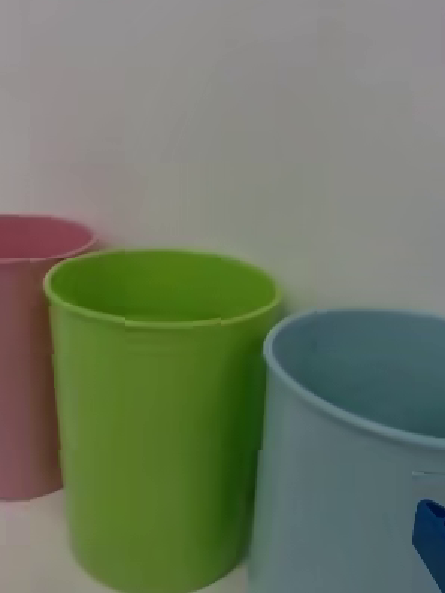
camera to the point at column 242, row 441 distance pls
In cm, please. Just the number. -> 39.2
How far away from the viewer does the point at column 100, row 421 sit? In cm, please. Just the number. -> 36.6
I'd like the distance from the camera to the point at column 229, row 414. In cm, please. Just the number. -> 37.1
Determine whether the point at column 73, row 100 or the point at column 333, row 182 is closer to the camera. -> point at column 333, row 182
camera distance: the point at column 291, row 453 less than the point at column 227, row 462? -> yes
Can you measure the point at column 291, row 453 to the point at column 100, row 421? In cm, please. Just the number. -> 13.8
